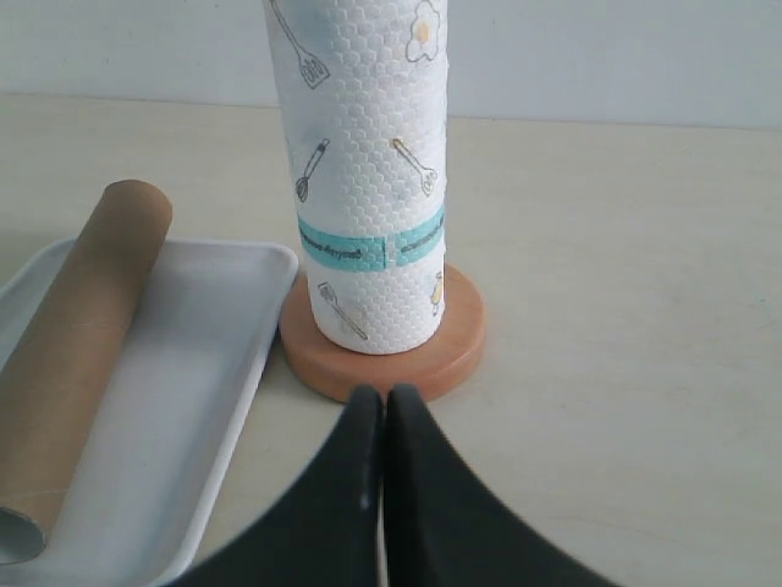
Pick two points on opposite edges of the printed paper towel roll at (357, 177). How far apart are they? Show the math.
Physical size ≈ 7.1 cm
Endpoints: (291, 177), (445, 177)
Apparent size = 445 - 291 = 154 px
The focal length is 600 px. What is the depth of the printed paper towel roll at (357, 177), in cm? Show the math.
Distance from the camera = focal length × physical size / apparent size = 600 × 7.1 / 154 = 27.7 cm
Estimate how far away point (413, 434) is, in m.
0.095
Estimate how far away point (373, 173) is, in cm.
25.3
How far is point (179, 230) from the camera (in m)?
0.486
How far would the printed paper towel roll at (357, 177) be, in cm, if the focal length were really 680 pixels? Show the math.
Distance from the camera = focal length × physical size / apparent size = 680 × 7.1 / 154 = 31.4 cm
